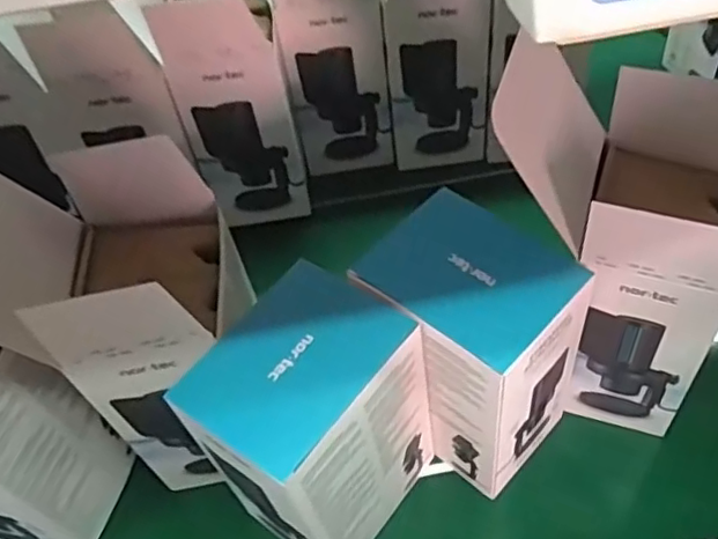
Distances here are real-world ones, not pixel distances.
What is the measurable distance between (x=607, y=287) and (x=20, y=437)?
470mm

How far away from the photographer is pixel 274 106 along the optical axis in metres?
0.762

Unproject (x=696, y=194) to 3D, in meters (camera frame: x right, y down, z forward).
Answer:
(0.279, -0.061, 0.557)

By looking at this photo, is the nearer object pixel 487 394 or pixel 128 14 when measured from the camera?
pixel 487 394

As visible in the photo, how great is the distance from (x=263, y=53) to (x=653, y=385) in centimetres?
48.9

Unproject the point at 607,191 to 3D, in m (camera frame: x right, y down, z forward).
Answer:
(0.202, -0.062, 0.551)

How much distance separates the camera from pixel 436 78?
817 millimetres

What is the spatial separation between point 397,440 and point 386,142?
0.450m

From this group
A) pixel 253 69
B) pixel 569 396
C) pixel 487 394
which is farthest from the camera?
pixel 253 69

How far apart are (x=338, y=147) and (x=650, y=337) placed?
488 mm

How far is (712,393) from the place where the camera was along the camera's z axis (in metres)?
0.729

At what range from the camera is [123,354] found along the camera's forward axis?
0.504 meters

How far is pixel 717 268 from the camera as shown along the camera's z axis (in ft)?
1.494

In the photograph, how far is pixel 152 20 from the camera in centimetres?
66.3

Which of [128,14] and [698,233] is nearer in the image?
[698,233]

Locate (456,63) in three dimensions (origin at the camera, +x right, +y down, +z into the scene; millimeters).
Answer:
(113, -233, 801)

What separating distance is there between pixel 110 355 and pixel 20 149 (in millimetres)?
389

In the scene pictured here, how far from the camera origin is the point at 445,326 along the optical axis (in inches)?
23.37

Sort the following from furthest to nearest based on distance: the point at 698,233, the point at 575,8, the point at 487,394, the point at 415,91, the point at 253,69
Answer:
the point at 415,91
the point at 253,69
the point at 487,394
the point at 698,233
the point at 575,8

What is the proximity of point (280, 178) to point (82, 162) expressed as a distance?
30.1 centimetres

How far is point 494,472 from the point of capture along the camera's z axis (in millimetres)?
594

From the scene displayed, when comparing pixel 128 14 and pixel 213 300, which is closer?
pixel 213 300

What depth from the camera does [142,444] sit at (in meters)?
0.625
